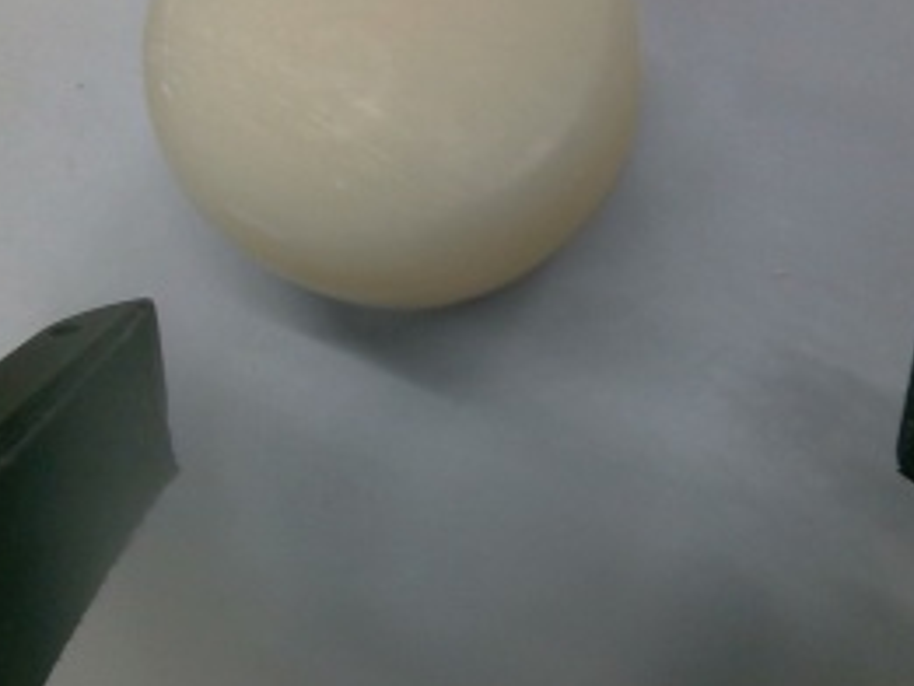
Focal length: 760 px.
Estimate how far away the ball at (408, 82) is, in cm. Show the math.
True span ≈ 6.4 cm
Edge pixels: (148, 82), (639, 82)
Span in the image = 639 − 148 = 491 px
Distance = focal length × true span / span in the image = 760 × 6.4 / 491 = 9.9 cm
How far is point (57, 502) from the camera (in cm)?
7.0
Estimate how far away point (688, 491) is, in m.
0.116
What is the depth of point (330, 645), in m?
0.117
